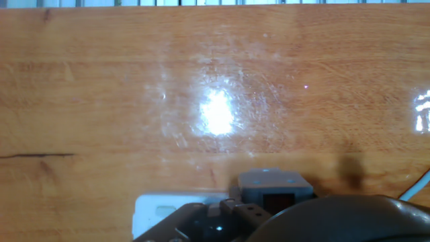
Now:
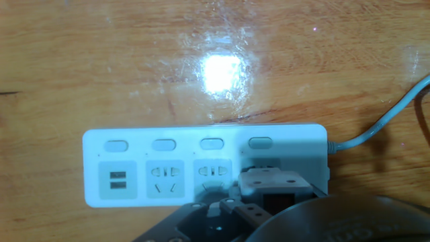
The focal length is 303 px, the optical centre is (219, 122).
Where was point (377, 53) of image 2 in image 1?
[397, 138]
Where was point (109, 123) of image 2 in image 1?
[155, 187]
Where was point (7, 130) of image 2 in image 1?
[61, 188]
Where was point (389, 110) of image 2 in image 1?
[408, 189]
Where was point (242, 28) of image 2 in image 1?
[279, 109]
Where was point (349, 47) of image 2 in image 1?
[372, 131]
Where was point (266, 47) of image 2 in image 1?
[299, 127]
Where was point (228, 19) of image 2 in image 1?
[267, 101]
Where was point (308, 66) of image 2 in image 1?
[337, 146]
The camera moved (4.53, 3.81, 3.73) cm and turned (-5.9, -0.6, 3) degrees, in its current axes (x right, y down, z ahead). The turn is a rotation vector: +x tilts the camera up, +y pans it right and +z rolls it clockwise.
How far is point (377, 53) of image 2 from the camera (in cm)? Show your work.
In image 1: (397, 138)
Lens distortion: small
Corrected for the turn = (397, 138) rotated by (5.9, 0.6, -3) degrees = (401, 97)
Shift in y = 97 - 53 = 44 px
Pixels from centre = 97 - 122 = -25 px
Depth = (focal length * move down - pixels from centre * move ahead) / shift = (303 * 3.81 - (-25) * 3.73) / 44 = (1154.43 - (-93.25)) / 44 = 1247.68 / 44 = 28.4 cm
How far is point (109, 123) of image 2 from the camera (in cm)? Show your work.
In image 1: (155, 187)
Lens distortion: small
Corrected for the turn = (155, 187) rotated by (5.9, 0.6, -3) degrees = (162, 158)
Shift in x = 162 - 109 = 53 px
Pixels from centre = 162 - 219 = -57 px
Depth = (focal length * move right - pixels from centre * move ahead) / shift = (303 * 4.53 - (-57) * 3.73) / 53 = (1372.59 - (-212.61)) / 53 = 1585.2 / 53 = 29.9 cm
